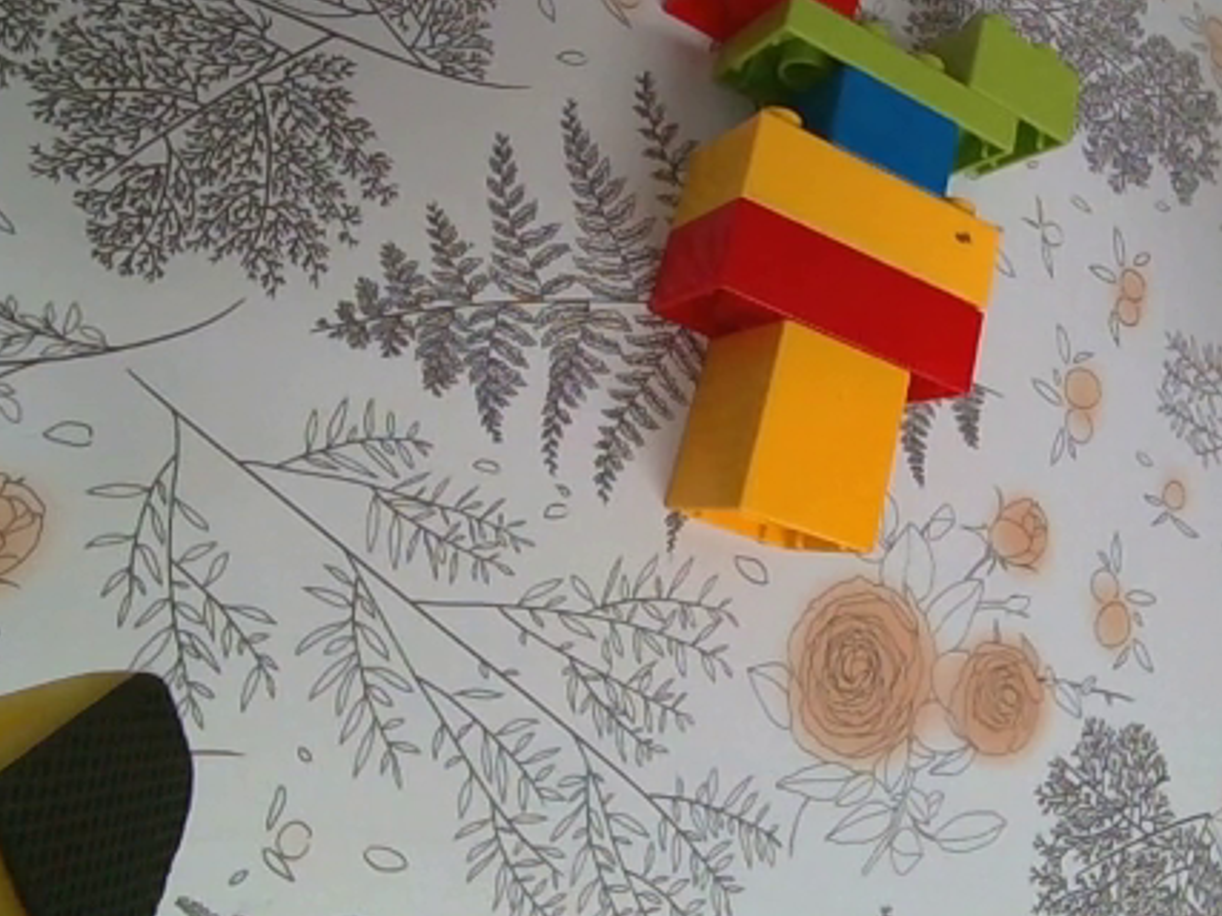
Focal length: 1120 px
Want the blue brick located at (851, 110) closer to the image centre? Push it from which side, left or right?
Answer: right
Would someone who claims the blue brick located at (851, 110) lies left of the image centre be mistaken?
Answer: yes
